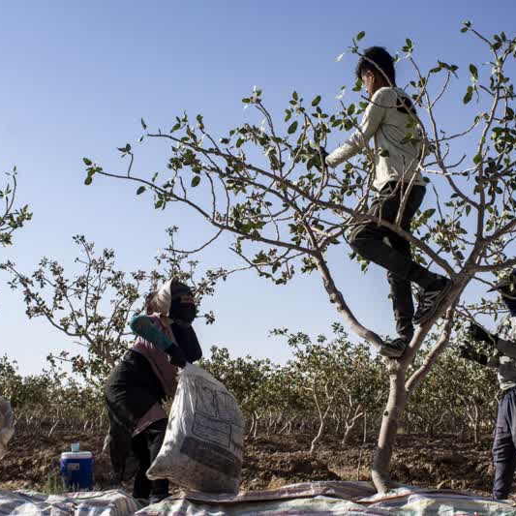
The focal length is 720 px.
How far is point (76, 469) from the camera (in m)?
5.76
